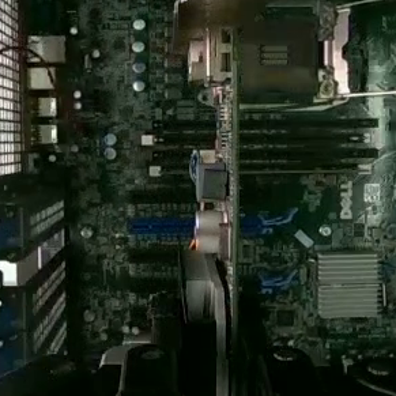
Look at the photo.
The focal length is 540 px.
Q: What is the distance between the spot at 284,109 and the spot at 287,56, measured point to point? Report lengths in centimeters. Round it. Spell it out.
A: Four centimetres
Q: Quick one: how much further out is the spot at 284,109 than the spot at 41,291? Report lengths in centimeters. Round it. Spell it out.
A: Seven centimetres
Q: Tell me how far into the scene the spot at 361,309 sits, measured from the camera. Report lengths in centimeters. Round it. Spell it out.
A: Thirty-eight centimetres
